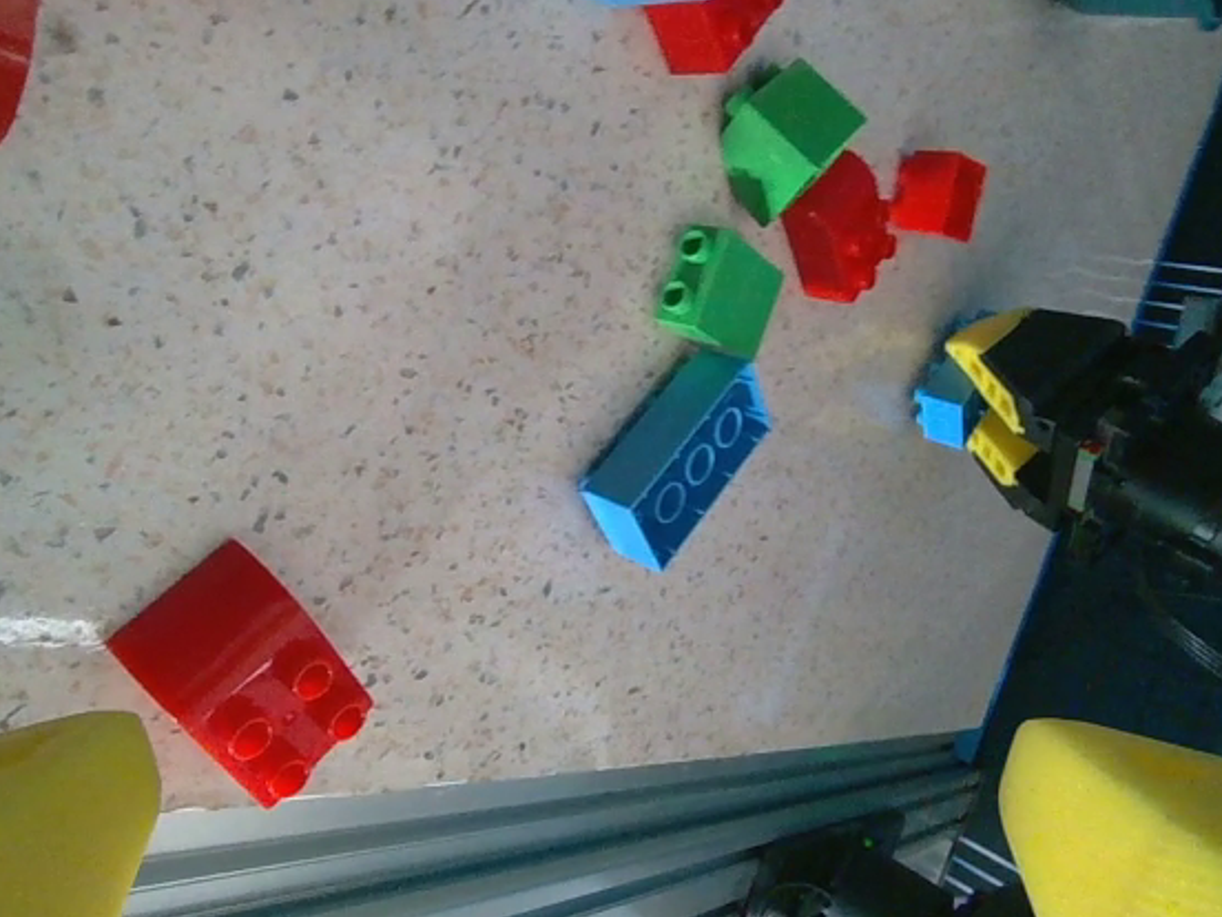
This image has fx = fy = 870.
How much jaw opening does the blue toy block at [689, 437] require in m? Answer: 0.037 m
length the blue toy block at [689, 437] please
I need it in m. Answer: 0.068 m
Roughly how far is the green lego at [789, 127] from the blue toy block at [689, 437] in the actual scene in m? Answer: 0.094 m
